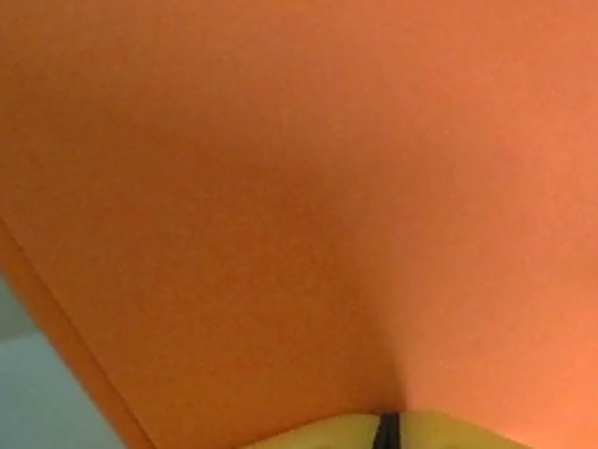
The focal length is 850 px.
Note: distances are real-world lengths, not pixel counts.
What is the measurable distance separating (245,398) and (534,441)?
1.69 inches

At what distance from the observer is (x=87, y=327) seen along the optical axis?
7.3 cm

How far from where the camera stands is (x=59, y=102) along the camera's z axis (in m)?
0.064

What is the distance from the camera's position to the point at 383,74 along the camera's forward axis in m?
0.076

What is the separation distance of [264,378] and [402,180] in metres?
0.023

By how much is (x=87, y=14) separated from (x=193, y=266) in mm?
24

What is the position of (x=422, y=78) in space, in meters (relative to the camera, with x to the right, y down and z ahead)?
(0.012, -0.014, 0.078)

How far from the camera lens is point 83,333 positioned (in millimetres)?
73

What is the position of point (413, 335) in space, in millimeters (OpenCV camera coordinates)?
(12, 12, 90)

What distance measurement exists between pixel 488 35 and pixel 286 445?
0.044 meters

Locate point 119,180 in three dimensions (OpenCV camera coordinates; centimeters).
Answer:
(-1.4, -0.4, 6.9)

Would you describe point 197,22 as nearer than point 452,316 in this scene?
Yes

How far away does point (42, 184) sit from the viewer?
66 millimetres

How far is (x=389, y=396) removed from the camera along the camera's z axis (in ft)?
0.304

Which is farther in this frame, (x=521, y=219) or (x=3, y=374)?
(x=521, y=219)

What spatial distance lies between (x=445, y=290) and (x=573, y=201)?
1.9cm

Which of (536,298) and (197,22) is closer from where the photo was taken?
(197,22)

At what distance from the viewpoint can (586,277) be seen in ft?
0.328

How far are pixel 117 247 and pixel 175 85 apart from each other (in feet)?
0.046

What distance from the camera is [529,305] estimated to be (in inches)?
3.82

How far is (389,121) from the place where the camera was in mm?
78
